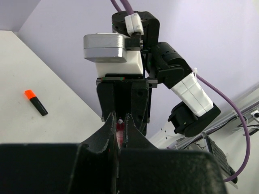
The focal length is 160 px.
**Question:** Please compute the straight-line distance between the spot at pixel [126, 53] and the black marker at [35, 102].
(a) 49.2 centimeters
(b) 103.4 centimeters
**Answer:** a

**Question:** Camera distance of the black marker at [35, 102]?
(a) 54.6 centimeters
(b) 25.3 centimeters
**Answer:** a

**Question:** How much farther off is the spot at pixel [156, 100] than the spot at pixel [40, 78]?
(a) 17.2 centimeters
(b) 11.7 centimeters
(c) 25.2 centimeters
(d) 36.9 centimeters
**Answer:** a

